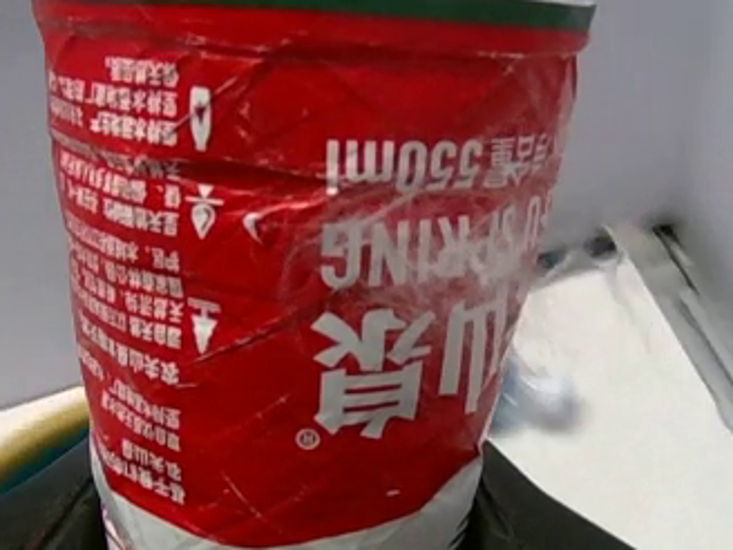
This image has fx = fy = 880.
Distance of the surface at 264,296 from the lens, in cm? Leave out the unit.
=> 7.6
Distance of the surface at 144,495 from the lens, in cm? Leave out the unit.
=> 8.8
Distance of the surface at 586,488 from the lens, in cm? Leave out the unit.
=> 59.3
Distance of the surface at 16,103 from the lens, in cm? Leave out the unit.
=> 52.8
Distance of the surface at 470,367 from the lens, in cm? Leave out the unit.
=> 8.8
